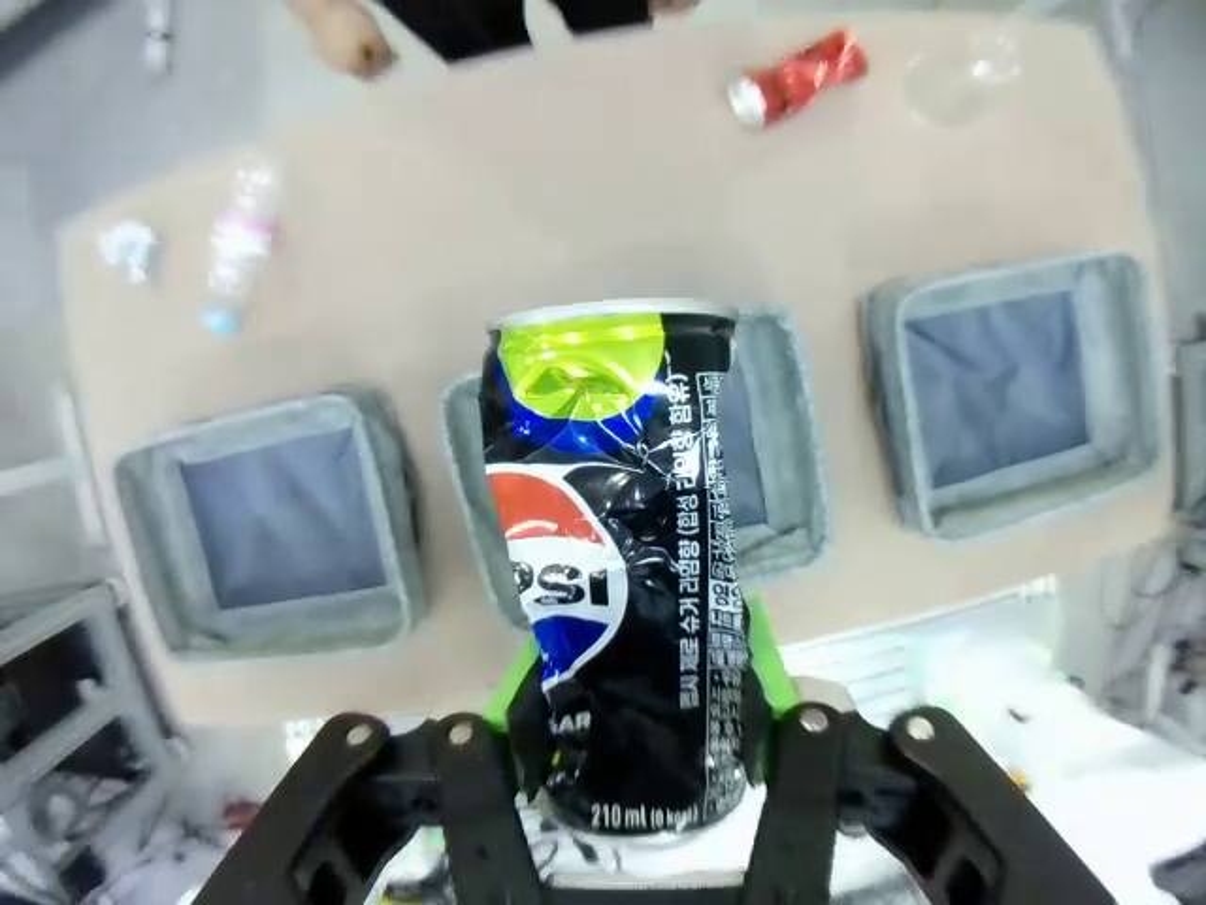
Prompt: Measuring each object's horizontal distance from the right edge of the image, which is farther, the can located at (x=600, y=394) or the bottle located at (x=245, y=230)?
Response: the bottle

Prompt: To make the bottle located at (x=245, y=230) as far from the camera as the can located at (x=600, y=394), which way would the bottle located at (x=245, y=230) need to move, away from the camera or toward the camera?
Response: toward the camera

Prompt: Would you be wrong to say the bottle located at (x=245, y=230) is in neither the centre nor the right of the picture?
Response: no

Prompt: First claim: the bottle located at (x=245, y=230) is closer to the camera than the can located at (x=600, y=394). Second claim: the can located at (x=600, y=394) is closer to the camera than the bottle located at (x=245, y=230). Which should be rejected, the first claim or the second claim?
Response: the first claim

